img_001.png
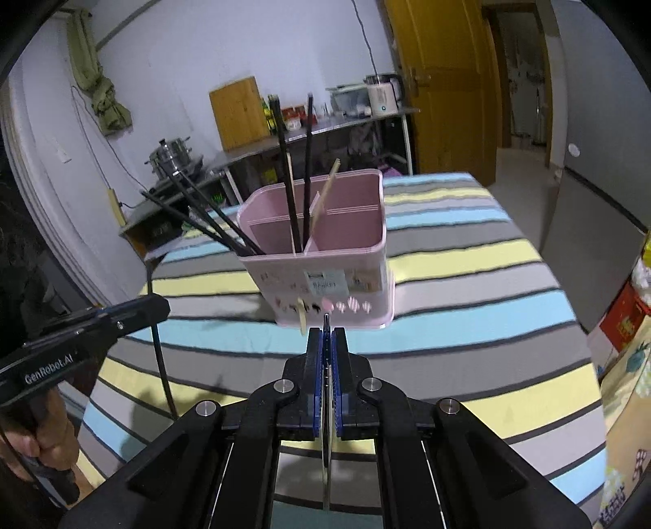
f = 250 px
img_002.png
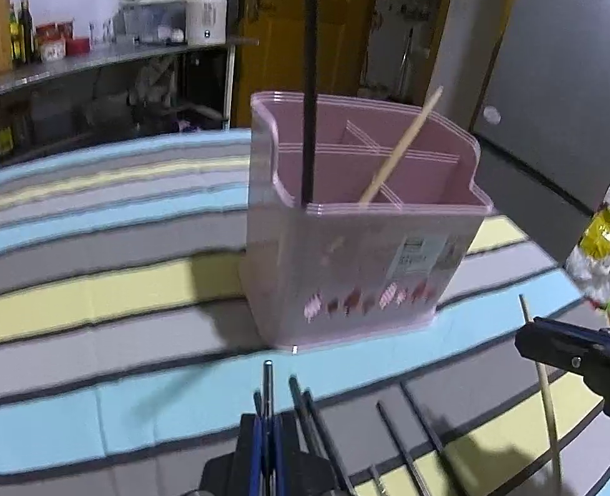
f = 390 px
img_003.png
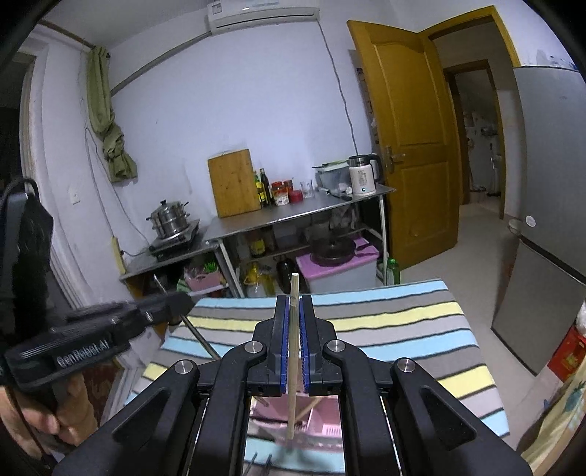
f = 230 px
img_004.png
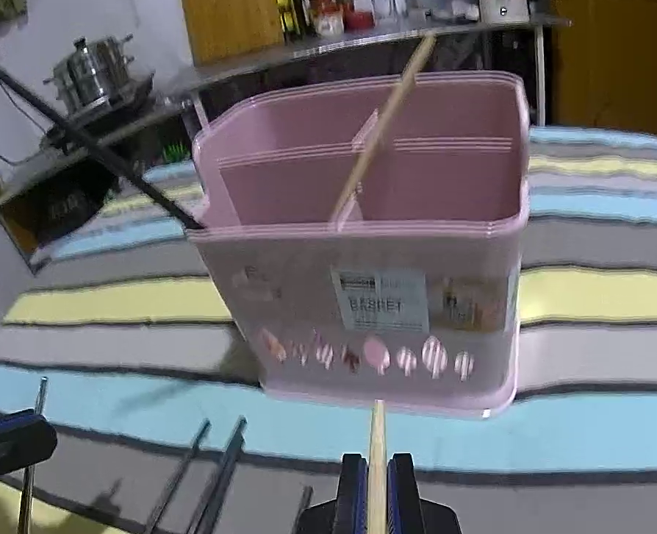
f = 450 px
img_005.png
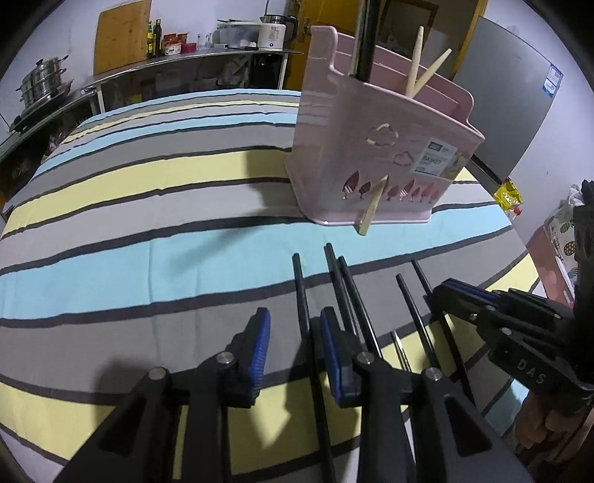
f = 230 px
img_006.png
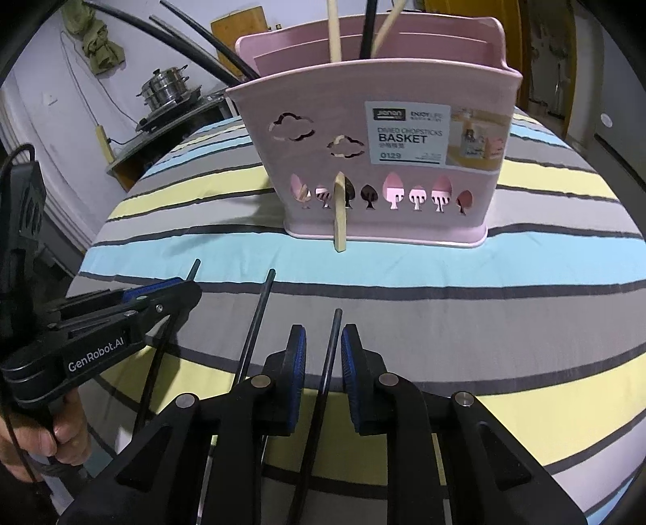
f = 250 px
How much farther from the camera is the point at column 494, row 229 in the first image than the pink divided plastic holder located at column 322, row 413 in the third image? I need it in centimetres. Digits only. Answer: 7.7
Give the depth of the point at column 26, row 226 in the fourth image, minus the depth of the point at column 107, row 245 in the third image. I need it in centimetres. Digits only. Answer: 21.2
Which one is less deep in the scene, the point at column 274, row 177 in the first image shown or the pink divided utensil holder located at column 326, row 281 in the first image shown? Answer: pink divided utensil holder located at column 326, row 281 in the first image shown
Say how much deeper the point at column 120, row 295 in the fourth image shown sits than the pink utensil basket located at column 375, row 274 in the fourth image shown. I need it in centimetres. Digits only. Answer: 20.4
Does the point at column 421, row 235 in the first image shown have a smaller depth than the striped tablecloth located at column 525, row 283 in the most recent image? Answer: No
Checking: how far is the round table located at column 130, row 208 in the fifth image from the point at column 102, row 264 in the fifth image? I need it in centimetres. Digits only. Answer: 5.3
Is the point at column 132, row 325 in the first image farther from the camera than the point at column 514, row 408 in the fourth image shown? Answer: No
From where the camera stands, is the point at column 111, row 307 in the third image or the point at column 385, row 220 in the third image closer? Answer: point at column 111, row 307 in the third image
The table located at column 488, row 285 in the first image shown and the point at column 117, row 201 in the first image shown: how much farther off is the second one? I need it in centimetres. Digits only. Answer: 76.8
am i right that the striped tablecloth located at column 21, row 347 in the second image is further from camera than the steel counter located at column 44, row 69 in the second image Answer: No
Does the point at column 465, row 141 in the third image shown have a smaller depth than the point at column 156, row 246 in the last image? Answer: No
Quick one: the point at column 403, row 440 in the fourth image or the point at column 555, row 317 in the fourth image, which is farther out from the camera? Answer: point at column 555, row 317 in the fourth image
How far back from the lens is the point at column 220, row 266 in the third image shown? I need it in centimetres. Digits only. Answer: 125.7
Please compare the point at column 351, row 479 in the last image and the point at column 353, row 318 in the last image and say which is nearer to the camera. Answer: point at column 351, row 479 in the last image
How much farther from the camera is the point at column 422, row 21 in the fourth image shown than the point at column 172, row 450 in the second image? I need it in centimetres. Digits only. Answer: 110.4
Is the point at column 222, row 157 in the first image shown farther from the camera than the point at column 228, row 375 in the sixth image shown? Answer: Yes
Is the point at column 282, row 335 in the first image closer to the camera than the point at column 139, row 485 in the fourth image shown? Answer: No
